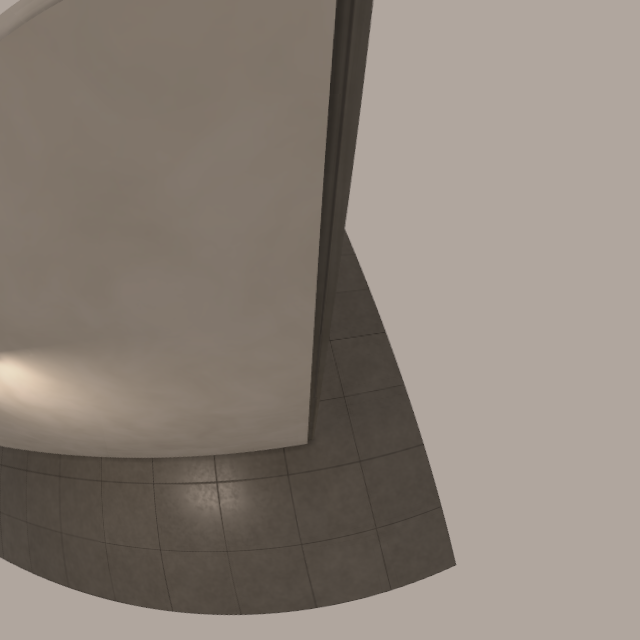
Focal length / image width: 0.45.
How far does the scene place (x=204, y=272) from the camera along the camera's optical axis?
0.56 m

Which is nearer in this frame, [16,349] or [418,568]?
[16,349]

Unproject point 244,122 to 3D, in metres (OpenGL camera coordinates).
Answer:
(-0.108, 0.283, -0.336)

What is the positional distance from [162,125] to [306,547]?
2.51 metres

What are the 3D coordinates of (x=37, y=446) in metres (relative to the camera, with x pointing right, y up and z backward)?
(-2.716, -1.216, -1.617)

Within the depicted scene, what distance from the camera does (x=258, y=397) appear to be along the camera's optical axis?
1.18m

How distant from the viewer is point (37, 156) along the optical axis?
0.25m

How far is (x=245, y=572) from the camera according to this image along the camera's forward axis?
1582mm

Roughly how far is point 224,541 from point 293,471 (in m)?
0.85

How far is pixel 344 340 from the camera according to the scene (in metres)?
2.86

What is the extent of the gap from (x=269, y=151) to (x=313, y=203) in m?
0.13

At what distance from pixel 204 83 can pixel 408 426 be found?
2631 mm

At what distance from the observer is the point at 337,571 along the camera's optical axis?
1636mm

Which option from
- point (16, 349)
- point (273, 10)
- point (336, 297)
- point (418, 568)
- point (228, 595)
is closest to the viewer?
point (273, 10)

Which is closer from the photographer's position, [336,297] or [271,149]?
[271,149]

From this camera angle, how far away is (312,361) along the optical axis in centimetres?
105.5

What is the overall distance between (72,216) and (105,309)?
0.27 metres

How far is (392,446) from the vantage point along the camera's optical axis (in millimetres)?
2268

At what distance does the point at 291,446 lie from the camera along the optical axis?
223.9 cm

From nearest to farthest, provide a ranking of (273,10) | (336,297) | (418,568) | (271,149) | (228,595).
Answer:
(273,10) < (271,149) < (228,595) < (418,568) < (336,297)

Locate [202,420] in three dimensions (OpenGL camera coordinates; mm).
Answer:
(-599, -512, -1327)

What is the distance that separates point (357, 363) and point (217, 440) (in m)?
1.50
